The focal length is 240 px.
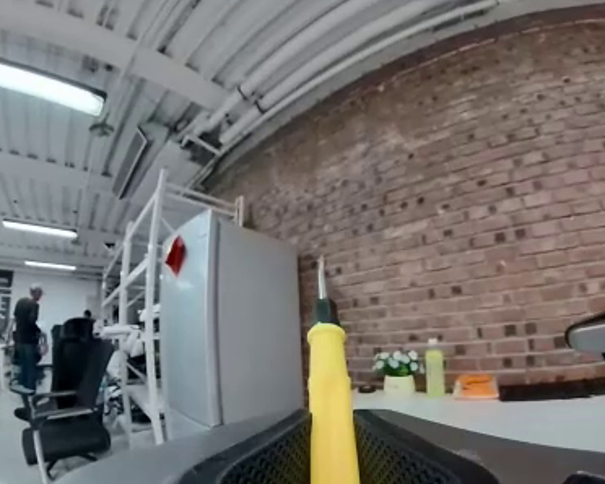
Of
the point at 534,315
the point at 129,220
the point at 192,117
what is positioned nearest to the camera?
the point at 534,315

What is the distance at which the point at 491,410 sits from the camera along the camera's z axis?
1.642ft

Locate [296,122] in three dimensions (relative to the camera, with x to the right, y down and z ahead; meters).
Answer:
(-0.050, -0.870, 1.765)

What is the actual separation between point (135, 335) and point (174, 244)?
2.184 ft

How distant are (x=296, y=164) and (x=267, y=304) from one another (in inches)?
38.17

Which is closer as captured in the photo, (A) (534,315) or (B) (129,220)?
(A) (534,315)

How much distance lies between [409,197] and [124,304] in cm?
222.7

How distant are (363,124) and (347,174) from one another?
0.32m

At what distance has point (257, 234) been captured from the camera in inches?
46.07

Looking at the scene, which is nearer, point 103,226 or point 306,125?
point 306,125

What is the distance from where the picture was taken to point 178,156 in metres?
2.14

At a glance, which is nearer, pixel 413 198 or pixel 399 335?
pixel 399 335

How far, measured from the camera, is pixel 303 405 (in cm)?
108.6

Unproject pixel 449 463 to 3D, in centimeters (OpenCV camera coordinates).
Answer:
(4.1, 6.2, 4.5)

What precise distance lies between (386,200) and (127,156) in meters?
2.40

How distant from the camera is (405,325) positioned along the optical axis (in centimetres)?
93.8

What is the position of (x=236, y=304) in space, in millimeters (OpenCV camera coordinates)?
(-273, 250, 976)

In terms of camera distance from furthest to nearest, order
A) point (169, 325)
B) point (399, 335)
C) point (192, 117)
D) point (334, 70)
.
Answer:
point (192, 117)
point (334, 70)
point (169, 325)
point (399, 335)

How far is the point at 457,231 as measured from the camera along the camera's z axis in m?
0.89

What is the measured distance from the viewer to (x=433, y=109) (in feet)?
3.55

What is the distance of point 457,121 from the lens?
98.8cm

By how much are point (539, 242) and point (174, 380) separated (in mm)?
1608

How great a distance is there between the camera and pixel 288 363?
43.22 inches
